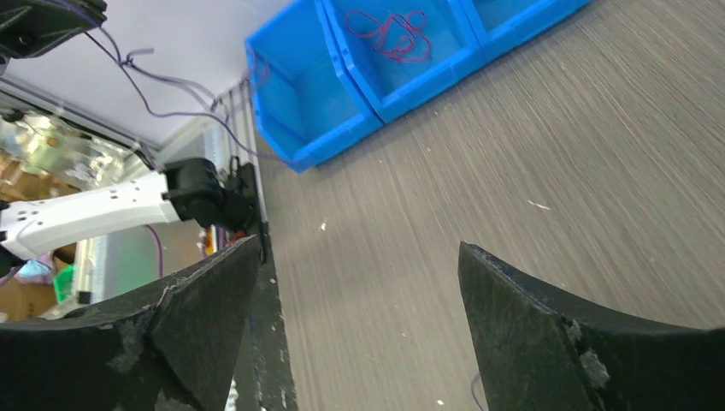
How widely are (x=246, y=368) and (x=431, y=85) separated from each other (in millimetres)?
475

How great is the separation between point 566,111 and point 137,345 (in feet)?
1.55

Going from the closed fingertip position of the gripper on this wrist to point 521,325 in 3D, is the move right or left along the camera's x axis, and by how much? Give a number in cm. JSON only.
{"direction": "right", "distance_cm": 4.2}

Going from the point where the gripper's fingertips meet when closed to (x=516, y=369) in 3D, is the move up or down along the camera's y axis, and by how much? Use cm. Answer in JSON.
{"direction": "down", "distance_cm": 2.5}

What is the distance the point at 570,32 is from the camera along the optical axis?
0.45 metres

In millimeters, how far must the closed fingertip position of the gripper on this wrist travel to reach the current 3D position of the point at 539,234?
317

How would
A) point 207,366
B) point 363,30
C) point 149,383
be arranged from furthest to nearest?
point 363,30
point 207,366
point 149,383

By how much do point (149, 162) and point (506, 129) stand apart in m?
0.77

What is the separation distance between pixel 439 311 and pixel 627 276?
0.19 meters

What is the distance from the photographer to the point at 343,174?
0.56 metres

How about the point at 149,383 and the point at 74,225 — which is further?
the point at 74,225

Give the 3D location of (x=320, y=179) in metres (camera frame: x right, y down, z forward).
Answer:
(-0.070, -0.043, 0.582)

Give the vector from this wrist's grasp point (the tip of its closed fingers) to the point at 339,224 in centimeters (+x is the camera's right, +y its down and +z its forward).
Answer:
(-3.3, 0.9, 38.7)

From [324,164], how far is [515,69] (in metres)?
0.30

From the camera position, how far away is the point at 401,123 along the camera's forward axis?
21.22 inches

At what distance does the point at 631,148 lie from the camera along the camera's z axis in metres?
0.38

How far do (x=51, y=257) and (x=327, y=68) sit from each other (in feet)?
8.15

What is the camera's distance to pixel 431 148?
0.50 meters

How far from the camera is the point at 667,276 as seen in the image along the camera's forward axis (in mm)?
335

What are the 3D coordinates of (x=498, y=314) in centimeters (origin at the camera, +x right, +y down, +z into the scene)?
(3.8, 3.1, 10.6)

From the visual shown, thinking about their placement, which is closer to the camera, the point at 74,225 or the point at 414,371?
the point at 414,371

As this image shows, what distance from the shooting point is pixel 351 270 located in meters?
0.50

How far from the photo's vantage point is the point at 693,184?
34.6 cm

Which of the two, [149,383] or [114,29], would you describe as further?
[114,29]

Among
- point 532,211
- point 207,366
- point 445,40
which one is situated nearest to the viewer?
point 207,366

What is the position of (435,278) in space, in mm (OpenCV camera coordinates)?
(85, 86, 442)

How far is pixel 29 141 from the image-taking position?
77.6 cm
